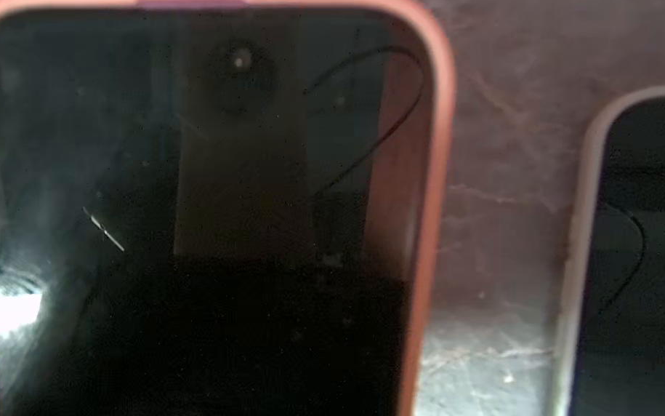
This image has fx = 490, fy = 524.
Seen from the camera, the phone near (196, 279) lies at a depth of 0.082 metres.
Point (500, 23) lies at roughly 0.169 metres from the camera.
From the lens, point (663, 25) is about 0.164 metres away.
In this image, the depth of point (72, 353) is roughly 0.080 metres.
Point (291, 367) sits 0.087 metres from the camera.
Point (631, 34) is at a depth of 0.165 metres.
